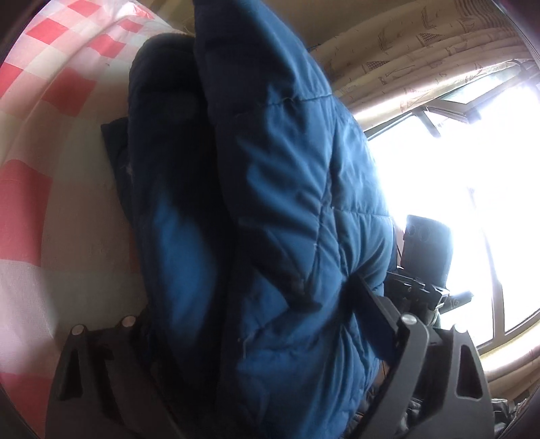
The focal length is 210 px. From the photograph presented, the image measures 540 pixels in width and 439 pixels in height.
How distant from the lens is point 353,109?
0.598 meters

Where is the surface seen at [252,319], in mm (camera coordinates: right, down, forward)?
(-7, 38, 75)

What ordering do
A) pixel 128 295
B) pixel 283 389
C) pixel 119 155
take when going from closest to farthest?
pixel 283 389 < pixel 128 295 < pixel 119 155

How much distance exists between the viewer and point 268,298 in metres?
0.078

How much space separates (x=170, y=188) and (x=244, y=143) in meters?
0.035

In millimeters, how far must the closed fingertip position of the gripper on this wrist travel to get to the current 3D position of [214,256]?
57

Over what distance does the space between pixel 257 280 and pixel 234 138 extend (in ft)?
0.173

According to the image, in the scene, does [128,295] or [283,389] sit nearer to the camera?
[283,389]

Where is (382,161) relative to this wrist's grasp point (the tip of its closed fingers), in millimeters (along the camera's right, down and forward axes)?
(645, -382, 903)

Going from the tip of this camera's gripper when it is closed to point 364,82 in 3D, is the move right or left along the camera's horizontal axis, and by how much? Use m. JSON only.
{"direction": "right", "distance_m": 0.377}

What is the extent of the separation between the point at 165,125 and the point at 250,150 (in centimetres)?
4.4

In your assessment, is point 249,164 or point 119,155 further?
point 119,155

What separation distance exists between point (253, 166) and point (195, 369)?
0.301ft

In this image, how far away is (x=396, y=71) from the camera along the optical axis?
518 mm

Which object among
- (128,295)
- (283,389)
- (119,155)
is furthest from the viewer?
(119,155)

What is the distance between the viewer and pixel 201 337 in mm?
76

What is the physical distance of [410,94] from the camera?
0.492 metres

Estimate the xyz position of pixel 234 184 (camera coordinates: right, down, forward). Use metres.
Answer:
(-0.012, -0.013, 0.073)

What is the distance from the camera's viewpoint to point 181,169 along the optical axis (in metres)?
0.079

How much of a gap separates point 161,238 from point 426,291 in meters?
0.209

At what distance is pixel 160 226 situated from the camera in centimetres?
7.3

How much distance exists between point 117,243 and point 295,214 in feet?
0.331

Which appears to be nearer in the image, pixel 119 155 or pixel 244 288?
pixel 244 288

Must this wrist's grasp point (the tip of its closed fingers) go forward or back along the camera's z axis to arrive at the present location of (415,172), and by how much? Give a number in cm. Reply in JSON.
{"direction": "forward", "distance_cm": 76.3}

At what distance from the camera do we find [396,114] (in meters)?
0.619

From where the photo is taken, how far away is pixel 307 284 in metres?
0.080

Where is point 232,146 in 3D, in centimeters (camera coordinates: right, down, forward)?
(-1.3, -2.7, 6.9)
